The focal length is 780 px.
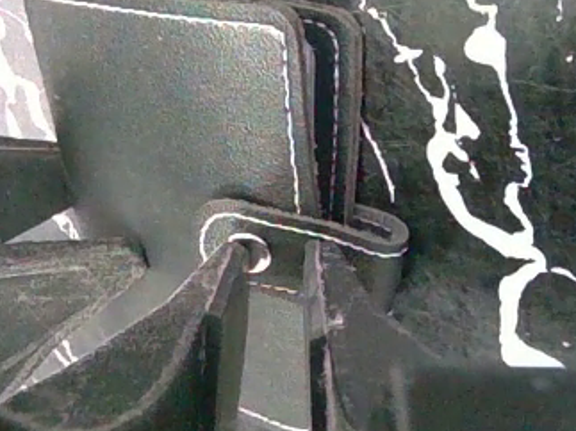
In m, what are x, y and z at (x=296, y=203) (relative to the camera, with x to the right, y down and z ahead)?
(0.002, -0.002, 0.150)

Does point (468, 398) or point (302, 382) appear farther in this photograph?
point (302, 382)

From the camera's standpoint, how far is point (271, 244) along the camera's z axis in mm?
157

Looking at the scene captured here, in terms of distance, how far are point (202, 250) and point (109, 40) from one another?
0.157ft

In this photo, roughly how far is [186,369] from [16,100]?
0.149 m

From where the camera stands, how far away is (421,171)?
0.480ft

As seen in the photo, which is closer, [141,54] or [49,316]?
[141,54]

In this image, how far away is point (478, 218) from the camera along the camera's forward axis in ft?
0.473

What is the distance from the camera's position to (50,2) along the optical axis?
162 millimetres

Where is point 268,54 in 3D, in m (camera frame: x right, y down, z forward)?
(-0.003, -0.029, 0.136)

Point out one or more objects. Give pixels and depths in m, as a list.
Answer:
- holder (161, 88): 0.155 m

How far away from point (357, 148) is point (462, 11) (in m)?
0.036

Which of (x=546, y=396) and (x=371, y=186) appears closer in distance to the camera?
(x=546, y=396)

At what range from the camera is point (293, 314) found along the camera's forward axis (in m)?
0.177

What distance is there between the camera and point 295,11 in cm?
13.5

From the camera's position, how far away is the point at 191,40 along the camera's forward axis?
0.144 m

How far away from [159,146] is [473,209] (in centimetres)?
6.6

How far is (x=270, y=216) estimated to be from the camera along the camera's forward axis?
15.4 centimetres
